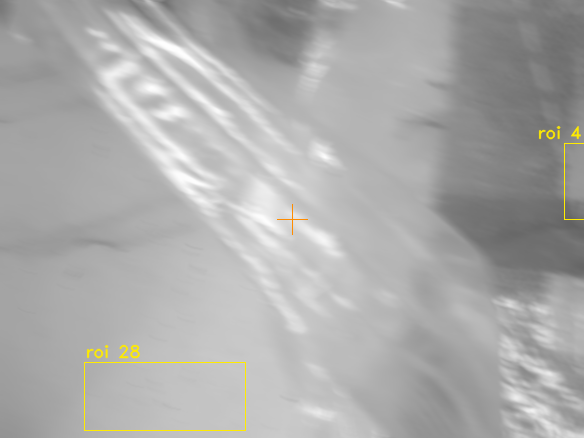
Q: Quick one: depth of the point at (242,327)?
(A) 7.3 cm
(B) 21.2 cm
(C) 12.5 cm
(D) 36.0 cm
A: (D)
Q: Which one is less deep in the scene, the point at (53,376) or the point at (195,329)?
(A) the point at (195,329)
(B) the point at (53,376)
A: (A)
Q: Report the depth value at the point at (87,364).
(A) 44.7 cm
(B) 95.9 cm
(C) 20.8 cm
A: (A)
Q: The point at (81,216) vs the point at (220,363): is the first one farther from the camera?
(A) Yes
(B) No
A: (A)
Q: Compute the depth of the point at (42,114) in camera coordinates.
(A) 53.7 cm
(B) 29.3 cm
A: (A)
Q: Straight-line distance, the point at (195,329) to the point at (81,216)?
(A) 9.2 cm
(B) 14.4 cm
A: (B)
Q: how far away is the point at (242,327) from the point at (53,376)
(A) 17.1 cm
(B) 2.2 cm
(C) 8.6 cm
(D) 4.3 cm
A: (A)
